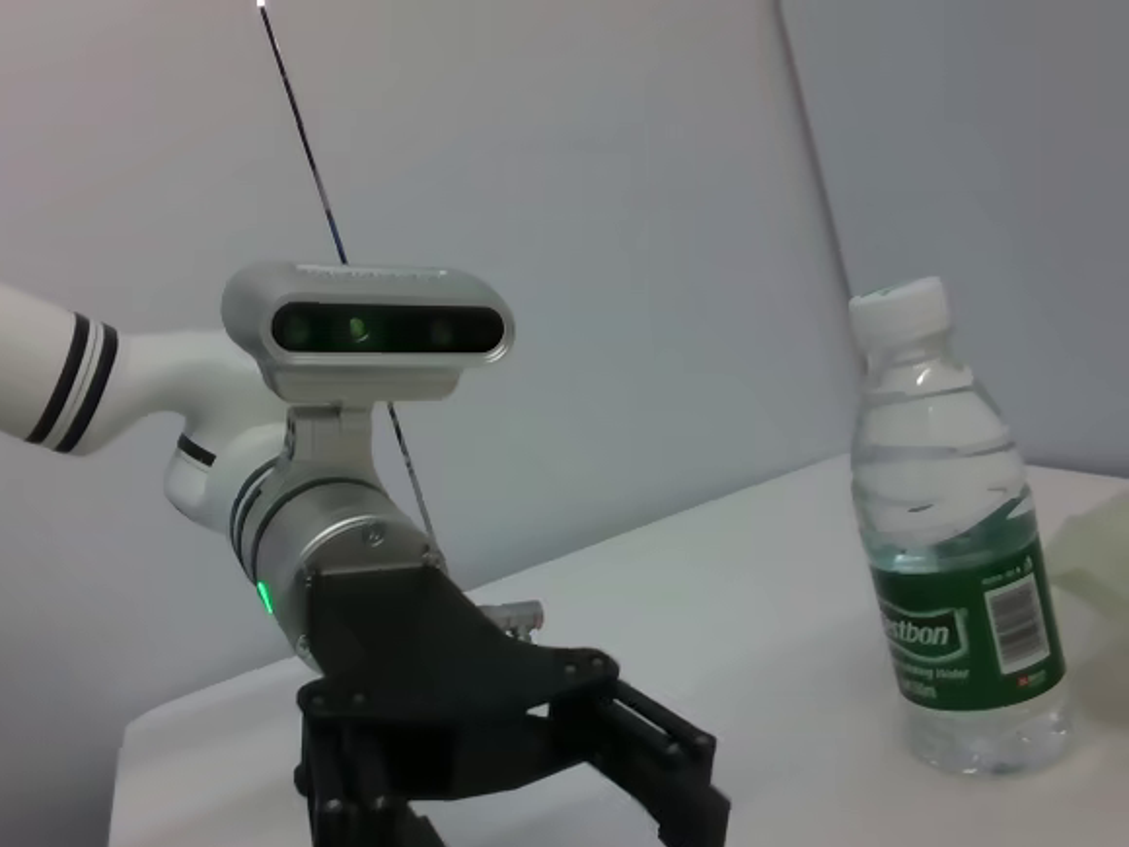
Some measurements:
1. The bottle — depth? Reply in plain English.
It's about 40.7 centimeters away.
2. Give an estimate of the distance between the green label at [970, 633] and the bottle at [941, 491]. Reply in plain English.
It's about 5.1 centimeters.
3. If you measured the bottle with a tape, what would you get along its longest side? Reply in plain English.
That's around 17.6 centimeters.
